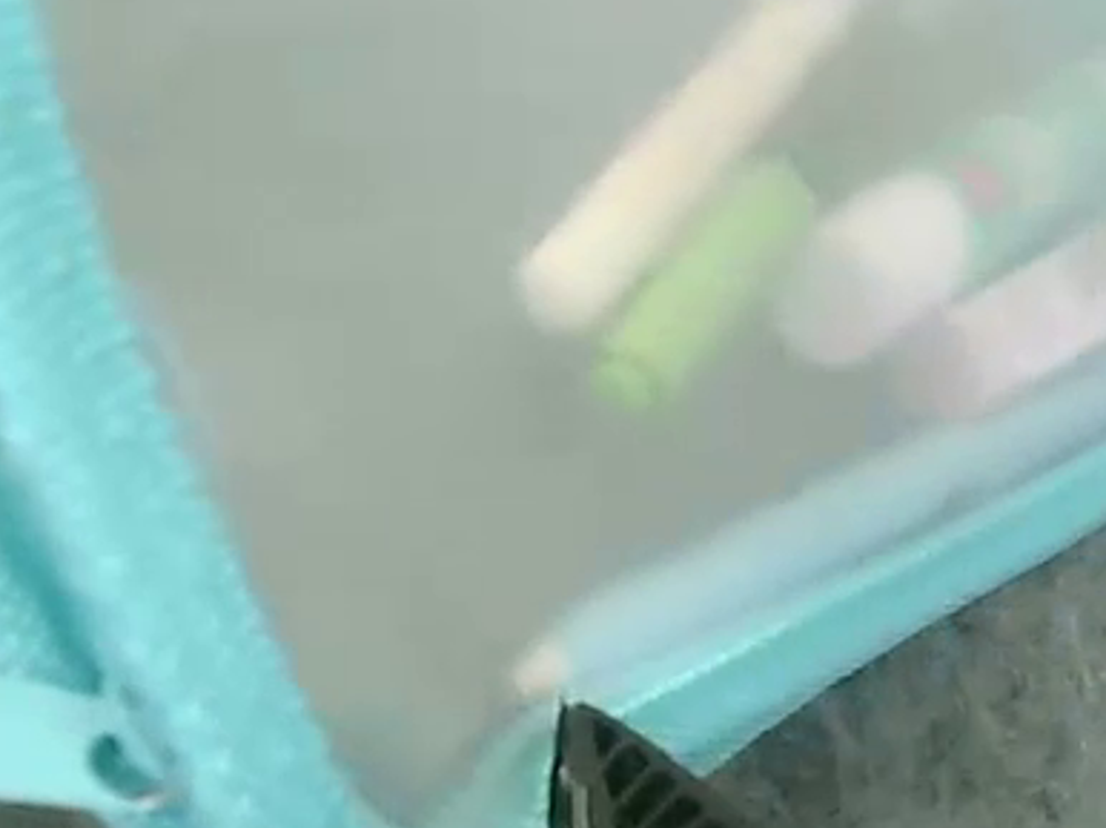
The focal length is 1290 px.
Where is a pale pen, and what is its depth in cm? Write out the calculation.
Pixel: (714, 121)
Endpoints: (706, 59), (776, 118)
Apparent span = √((776 − 706)² + (118 − 59)²) = 92 px
Real span ≈ 1.3 cm
Distance from the camera = focal length × real span ÷ apparent span = 1290 × 1.3 ÷ 92 = 18.2 cm
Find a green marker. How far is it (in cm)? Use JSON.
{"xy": [714, 279], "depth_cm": 18.5}
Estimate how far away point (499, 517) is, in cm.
16.8
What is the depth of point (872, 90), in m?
0.197
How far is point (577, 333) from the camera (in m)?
0.175
